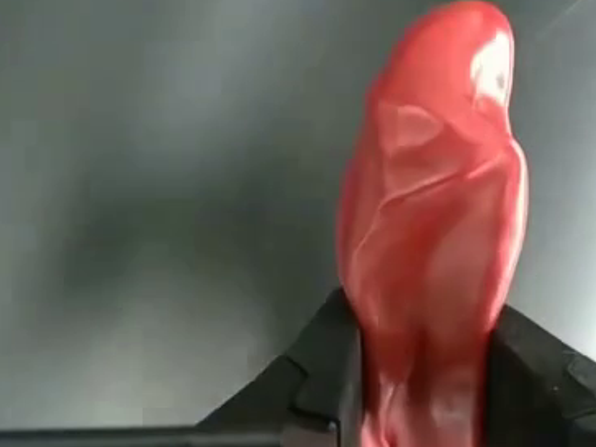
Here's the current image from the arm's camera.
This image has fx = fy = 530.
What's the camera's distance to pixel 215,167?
~6.9 inches
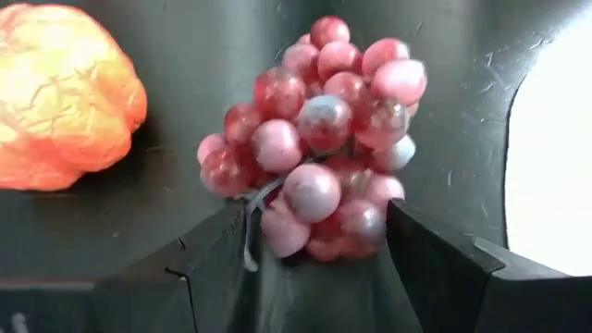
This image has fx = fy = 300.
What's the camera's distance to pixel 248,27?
~7.6 inches
